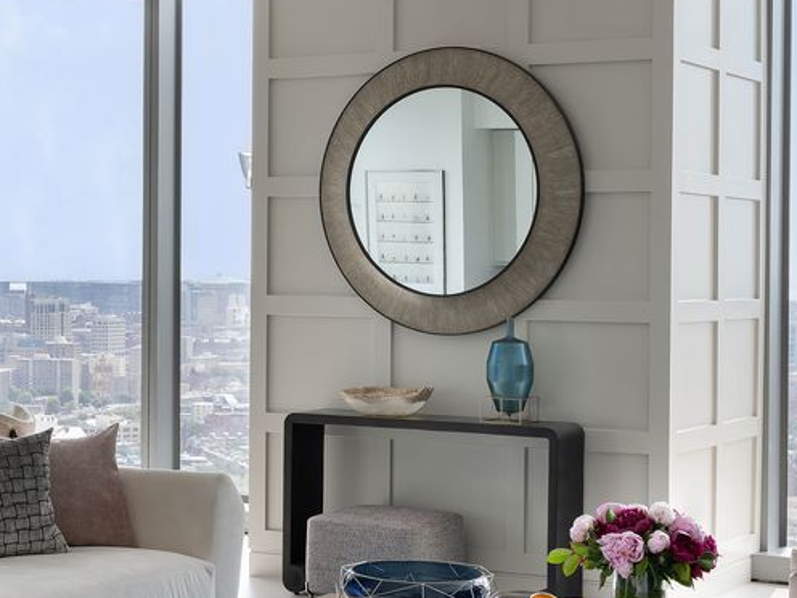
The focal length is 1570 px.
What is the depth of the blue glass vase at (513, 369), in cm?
590.2
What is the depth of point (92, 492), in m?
4.859
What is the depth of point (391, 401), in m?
6.105
